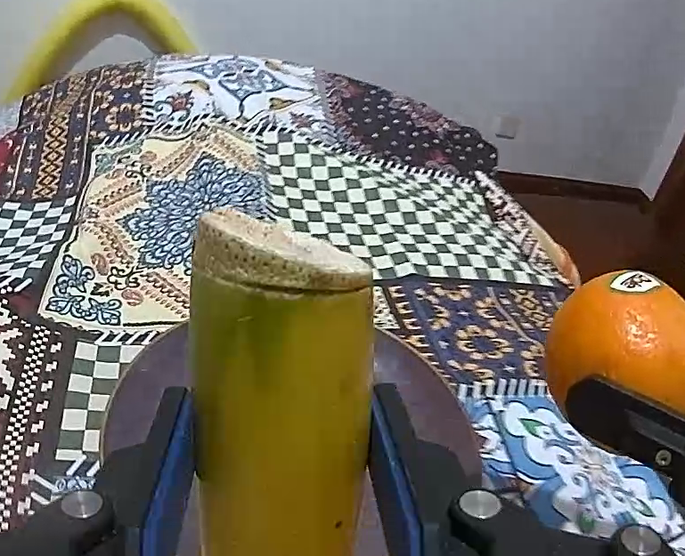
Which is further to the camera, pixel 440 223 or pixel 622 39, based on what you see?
pixel 622 39

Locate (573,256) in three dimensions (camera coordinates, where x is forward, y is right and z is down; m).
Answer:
(1.733, 0.780, -0.067)

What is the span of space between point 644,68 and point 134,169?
77.85 inches

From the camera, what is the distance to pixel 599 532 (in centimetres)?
26.5

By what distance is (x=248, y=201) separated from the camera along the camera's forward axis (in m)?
0.43

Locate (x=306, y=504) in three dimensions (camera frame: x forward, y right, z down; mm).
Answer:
(101, -6, 44)

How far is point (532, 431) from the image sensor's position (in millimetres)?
320

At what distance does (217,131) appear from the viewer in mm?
485

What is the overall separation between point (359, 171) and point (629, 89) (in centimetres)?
177.0

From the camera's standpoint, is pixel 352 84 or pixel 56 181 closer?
pixel 56 181

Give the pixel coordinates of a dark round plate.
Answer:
(417, 401)

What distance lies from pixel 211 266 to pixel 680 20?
2242 mm

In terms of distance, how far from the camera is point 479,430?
12.18 inches

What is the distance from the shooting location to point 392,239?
1.515 feet

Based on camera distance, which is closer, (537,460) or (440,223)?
(537,460)

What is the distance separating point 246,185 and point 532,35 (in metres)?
1.46

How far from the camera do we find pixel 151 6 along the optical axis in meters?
1.17

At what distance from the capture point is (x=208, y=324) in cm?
9.5
